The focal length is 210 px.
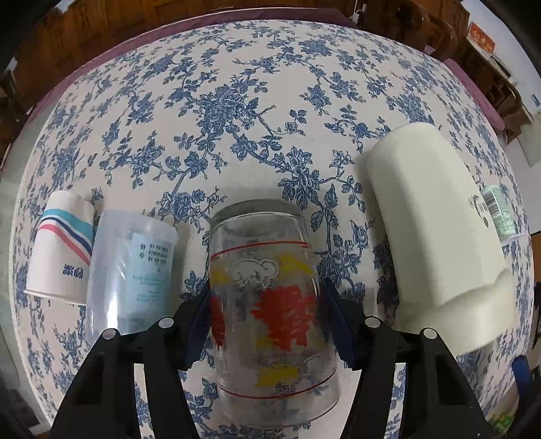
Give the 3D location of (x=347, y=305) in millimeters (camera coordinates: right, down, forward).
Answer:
(36, 35, 87)

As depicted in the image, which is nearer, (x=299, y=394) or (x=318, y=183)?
(x=299, y=394)

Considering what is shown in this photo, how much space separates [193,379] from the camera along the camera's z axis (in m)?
0.116

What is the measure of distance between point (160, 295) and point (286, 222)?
0.083 metres

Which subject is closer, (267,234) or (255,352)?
(255,352)

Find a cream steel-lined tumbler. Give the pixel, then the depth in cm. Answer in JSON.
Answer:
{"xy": [436, 230], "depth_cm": 8.0}

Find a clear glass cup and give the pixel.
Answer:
(271, 297)

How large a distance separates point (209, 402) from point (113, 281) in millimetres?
113

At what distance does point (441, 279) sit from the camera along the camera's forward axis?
0.073 meters

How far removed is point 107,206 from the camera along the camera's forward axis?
147 millimetres

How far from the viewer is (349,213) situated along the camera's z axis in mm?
149

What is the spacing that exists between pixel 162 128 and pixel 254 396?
0.222 metres

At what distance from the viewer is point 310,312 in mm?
89

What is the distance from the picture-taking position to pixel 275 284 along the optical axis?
8.9cm

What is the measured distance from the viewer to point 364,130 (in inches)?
6.71

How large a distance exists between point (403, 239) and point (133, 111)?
11.34 inches

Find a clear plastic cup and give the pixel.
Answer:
[132,270]

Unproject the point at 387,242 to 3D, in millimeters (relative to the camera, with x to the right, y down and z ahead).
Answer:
(91, 10, 144)

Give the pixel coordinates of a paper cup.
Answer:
(61,247)

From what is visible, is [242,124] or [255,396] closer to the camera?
[255,396]

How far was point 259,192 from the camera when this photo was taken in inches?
5.97
